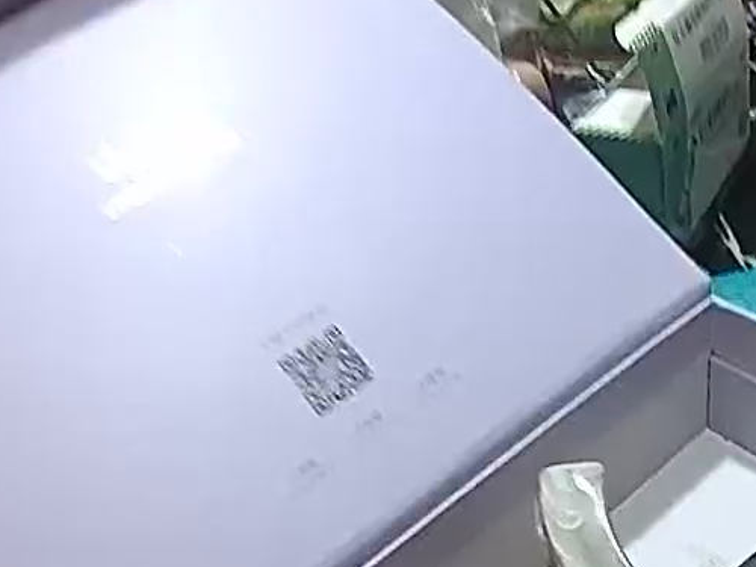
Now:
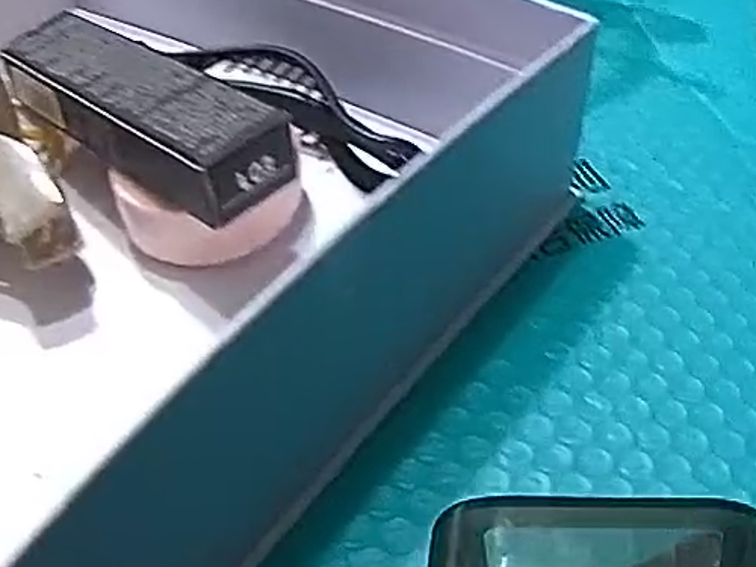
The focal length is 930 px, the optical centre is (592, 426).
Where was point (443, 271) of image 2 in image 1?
out of view
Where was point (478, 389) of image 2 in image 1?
out of view
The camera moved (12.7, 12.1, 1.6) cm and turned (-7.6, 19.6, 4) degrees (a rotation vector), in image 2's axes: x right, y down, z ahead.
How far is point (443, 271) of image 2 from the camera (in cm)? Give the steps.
Same point in image 1: out of view, so can't triangulate
Depth by eye ≈ 19.7 cm
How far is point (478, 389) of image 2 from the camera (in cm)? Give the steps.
Same point in image 1: out of view, so can't triangulate
Depth by eye ≈ 21.1 cm
